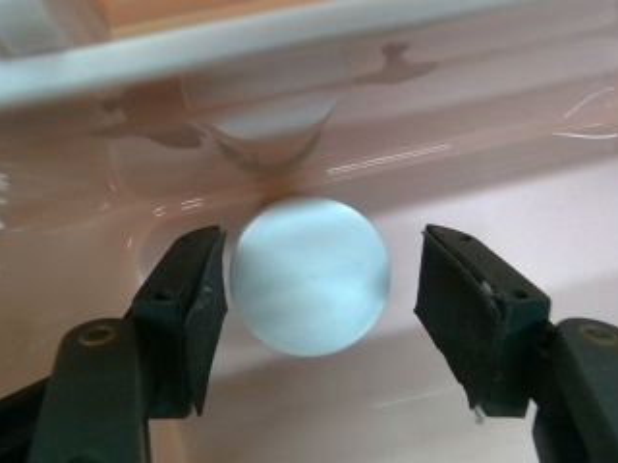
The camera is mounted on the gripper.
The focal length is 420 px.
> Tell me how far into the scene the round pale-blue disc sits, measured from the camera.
11.1 cm
